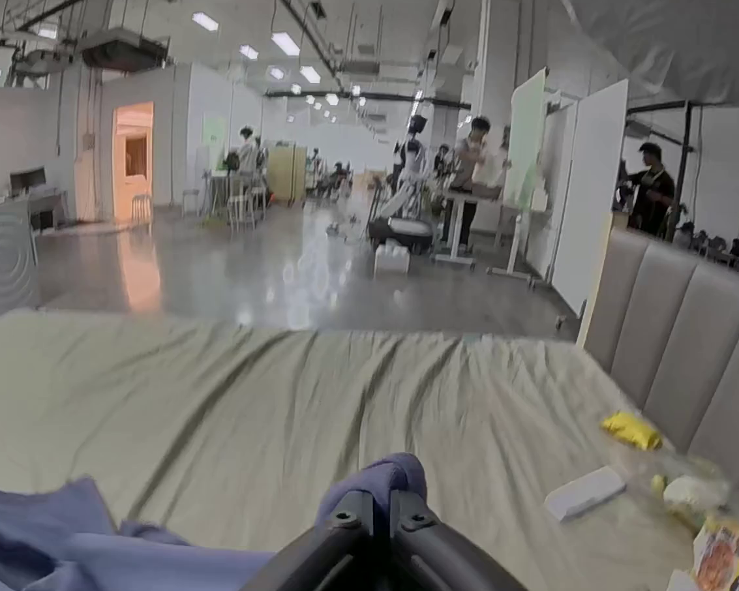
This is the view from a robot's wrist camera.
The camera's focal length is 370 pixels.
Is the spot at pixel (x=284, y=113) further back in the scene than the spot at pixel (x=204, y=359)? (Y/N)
Y

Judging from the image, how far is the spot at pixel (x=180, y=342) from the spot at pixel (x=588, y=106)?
It's about 11 feet.

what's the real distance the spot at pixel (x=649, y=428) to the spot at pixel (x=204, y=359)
About 3 feet apart.

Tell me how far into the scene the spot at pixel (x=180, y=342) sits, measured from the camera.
Approximately 3 feet.

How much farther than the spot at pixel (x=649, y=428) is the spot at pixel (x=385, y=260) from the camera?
The spot at pixel (x=385, y=260) sits 9 feet further back.

